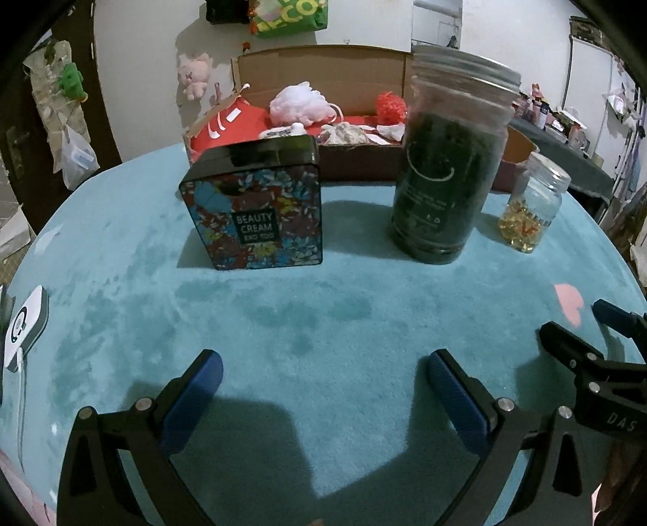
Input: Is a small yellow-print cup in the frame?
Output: no
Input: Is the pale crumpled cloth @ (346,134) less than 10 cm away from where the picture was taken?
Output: no
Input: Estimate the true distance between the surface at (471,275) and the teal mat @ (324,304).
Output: 9.8 cm
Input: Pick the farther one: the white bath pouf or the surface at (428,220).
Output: the white bath pouf
